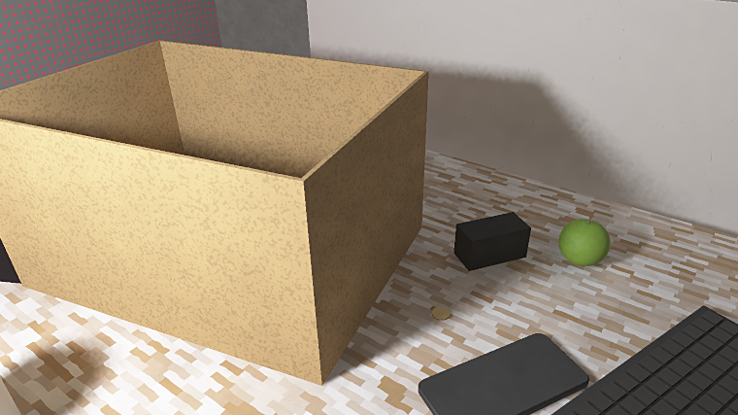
(1) What's the camera depth reading for the phone at <500, 388>? (Unit: centimetres)
Solution: 48
(2) The surface at <594, 354> or the surface at <342, 95>: which one is farther away from the camera?
Solution: surface at <342, 95>
(3) Tell me the distance between the camera and the block at <491, 240>. (Unit: centimetres)
Solution: 64
(4) Can you measure the block at <491, 240> to the surface at <232, 337>? (Unit: centimetres)
Solution: 32
(5) depth check: the surface at <458, 250> beyond the surface at <285, 355>? Answer yes or no.
Solution: yes
(6) The surface at <694, 143> — depth? (Unit: centimetres)
Solution: 76
(7) Let me check the distance from the surface at <694, 143> to the phone at <500, 388>. (Unit: centimetres)
Solution: 52
